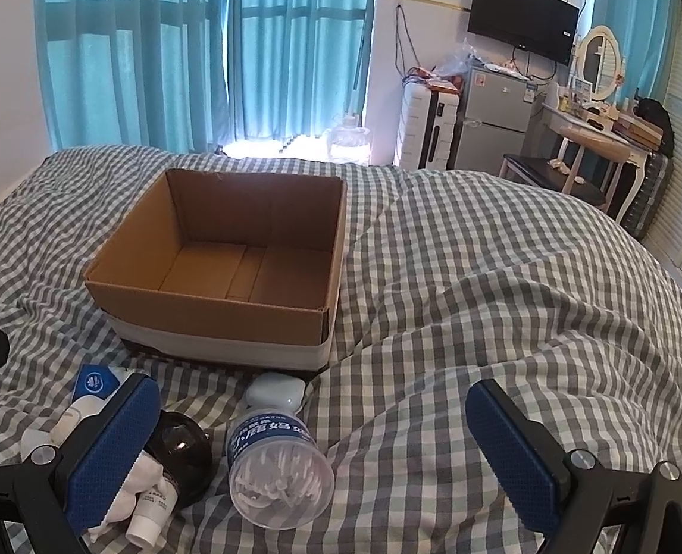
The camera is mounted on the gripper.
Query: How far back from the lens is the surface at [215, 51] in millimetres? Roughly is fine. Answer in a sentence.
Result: Along the camera's viewing axis, the surface at [215, 51] is 1870 mm out.
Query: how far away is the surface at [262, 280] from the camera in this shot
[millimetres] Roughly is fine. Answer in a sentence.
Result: The range from the camera to the surface at [262, 280] is 424 mm.
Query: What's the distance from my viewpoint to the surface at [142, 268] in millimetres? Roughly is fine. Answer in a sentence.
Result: The surface at [142, 268] lies at roughly 367 mm from the camera.
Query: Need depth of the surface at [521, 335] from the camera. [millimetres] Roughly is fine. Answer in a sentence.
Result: The camera is separated from the surface at [521, 335] by 298 mm.
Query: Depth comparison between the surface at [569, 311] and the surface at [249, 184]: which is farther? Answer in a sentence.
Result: Between the surface at [249, 184] and the surface at [569, 311], the one that lies farther from the camera is the surface at [249, 184].
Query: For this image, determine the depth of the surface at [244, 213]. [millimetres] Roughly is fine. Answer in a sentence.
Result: The surface at [244, 213] appears at a camera distance of 432 mm.
